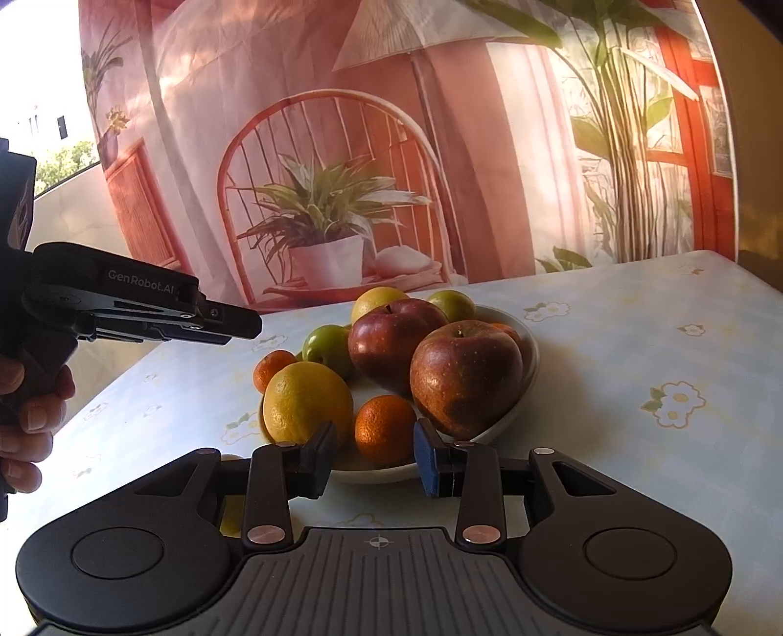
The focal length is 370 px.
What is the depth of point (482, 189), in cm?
47.9
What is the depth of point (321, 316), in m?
0.460
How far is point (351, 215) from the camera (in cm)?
54.4
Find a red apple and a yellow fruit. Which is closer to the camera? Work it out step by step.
Red apple: at (466, 367), depth ≈ 16.7 cm
Yellow fruit: at (306, 394), depth ≈ 19.9 cm
Compare the depths: 16.7 < 19.9
Closer: red apple
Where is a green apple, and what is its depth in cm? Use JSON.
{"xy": [458, 307], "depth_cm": 26.5}
